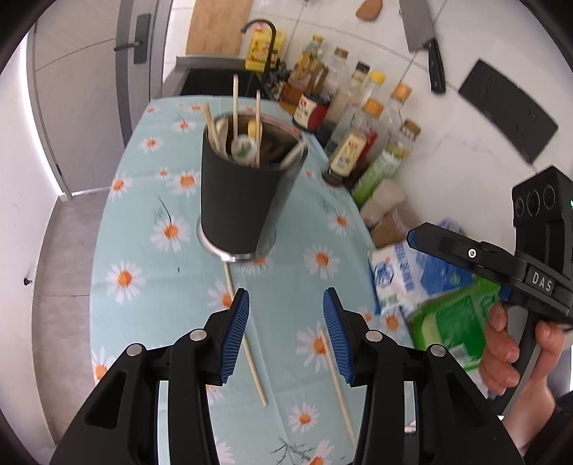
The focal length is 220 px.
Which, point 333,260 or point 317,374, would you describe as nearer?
point 317,374

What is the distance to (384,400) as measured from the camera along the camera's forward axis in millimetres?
47

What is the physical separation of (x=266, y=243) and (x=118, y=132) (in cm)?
130.8

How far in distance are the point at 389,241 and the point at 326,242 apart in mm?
112

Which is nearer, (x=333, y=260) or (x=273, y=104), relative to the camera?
(x=333, y=260)

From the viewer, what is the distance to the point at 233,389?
0.209m

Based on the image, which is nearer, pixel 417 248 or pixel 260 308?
pixel 417 248

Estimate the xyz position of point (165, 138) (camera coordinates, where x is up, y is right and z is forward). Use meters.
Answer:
(0.224, -0.271, 0.400)

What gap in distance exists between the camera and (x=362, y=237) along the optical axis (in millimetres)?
399

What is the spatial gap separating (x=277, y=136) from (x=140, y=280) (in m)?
0.255

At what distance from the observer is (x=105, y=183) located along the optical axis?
1.157 m

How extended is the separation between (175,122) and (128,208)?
28.5cm

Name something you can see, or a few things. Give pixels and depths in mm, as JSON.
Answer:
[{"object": "flowery tablecloth", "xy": [143, 258], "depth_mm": 259}, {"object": "black cup", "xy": [243, 193], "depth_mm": 200}]

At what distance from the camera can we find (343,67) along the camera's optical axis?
0.417 metres

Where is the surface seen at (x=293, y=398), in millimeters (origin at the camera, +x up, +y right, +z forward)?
(-196, 7, 222)

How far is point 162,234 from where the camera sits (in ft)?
0.947

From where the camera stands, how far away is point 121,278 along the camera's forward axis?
233mm

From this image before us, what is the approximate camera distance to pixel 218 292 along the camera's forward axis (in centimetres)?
27.1
